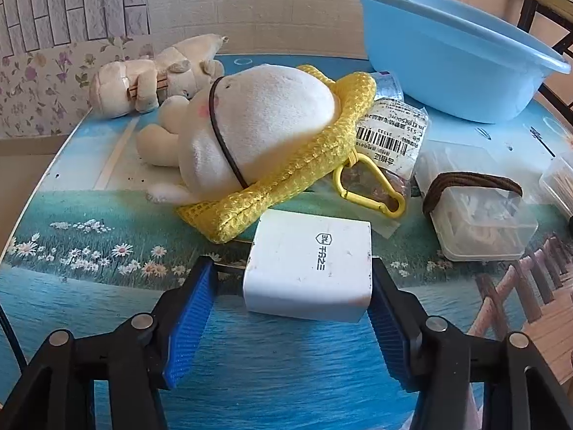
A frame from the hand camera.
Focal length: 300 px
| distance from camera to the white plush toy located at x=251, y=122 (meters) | 0.12 |
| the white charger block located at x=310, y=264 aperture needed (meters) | 0.04 |
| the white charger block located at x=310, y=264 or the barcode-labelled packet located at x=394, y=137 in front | white charger block |
